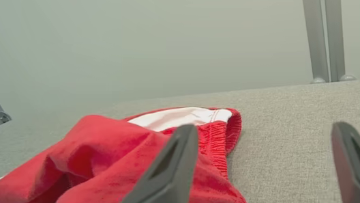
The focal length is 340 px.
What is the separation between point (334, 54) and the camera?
69.2cm

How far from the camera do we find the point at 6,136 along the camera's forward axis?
603mm

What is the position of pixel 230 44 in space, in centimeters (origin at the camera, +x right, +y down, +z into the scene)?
(11.7, -13.0, 77.5)

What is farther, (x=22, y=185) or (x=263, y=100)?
(x=263, y=100)

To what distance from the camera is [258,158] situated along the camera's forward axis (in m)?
0.323

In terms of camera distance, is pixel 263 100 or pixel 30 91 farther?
pixel 30 91

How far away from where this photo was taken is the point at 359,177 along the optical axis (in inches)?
3.09

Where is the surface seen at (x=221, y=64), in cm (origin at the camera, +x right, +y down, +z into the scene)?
(10.1, -8.9, 80.9)

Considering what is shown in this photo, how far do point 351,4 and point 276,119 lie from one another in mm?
409

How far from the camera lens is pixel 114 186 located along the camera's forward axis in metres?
0.187

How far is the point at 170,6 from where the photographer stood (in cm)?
79.0

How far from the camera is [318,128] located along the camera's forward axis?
0.335m

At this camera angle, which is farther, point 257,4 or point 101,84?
point 101,84

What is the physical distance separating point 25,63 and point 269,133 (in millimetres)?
871

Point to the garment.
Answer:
(110, 162)

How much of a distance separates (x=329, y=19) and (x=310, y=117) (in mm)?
394

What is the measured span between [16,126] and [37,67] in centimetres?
43.5

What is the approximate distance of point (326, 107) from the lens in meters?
0.371
